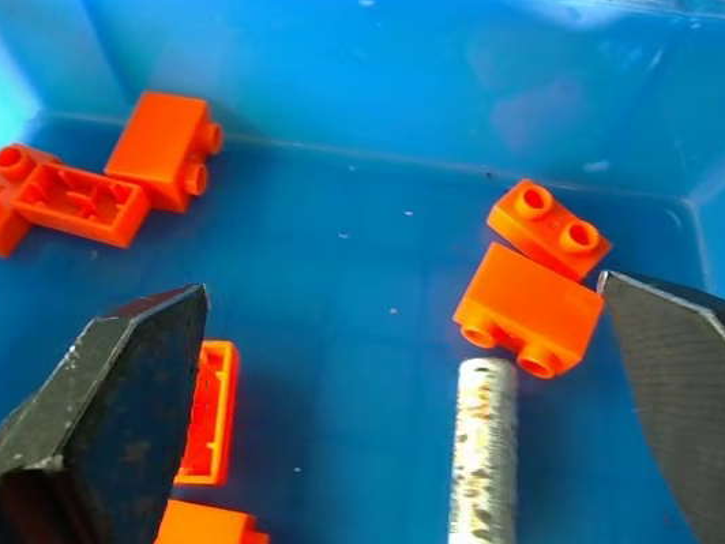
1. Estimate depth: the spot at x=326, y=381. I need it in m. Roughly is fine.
Roughly 0.14 m.
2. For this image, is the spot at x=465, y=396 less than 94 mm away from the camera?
No.
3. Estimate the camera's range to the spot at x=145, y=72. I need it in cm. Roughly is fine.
Roughly 15 cm.
